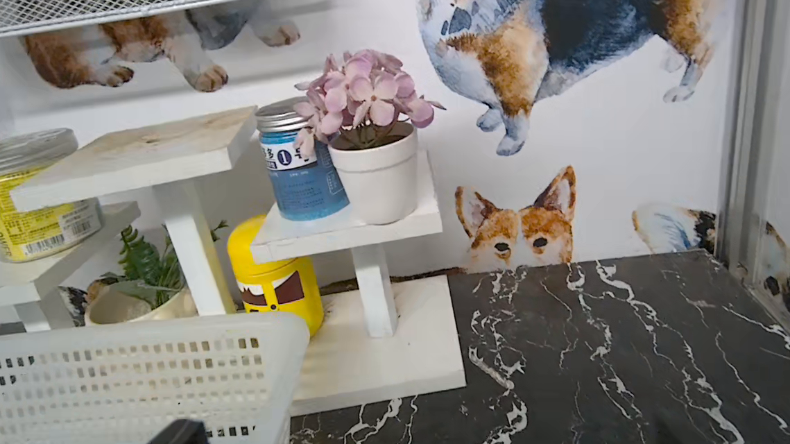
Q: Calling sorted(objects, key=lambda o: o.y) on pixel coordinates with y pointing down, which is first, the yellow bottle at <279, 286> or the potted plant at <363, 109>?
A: the potted plant
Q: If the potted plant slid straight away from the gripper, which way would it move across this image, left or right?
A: left
